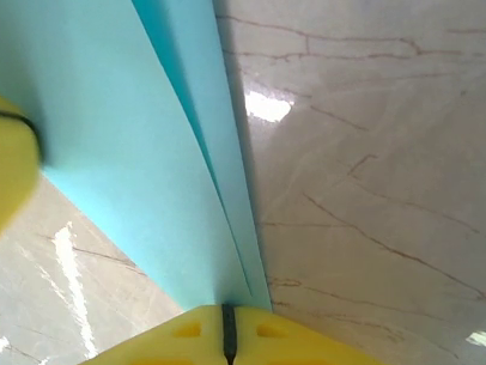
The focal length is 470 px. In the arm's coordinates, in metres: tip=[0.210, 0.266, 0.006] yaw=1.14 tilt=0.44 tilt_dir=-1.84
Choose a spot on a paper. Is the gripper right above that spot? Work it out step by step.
Paper: at (13, 0)
Where the gripper would land: (235, 327)
Gap right in the image ≈ -0.038 m
Gap up in the image ≈ 0.061 m
Image right, in the arm's axes = (cos(yaw), sin(yaw)) = (cos(1.14), sin(1.14)) = (0.418, 0.909)
Image up, in the arm's axes = (-sin(yaw), cos(yaw)) = (-0.909, 0.418)
Move = gap right · image right + gap up · image up = -0.038 · (0.418, 0.909) + 0.061 · (-0.909, 0.418) = (-0.071, -0.009) m
New position = tip + move = (0.210, 0.266) + (-0.071, -0.009) = (0.139, 0.257) m
Length of the move = √((-0.071)² + (-0.009)²) = 0.072 m
Lined up (within 0.02 m)? 0.072 ≥ 0.02, so no
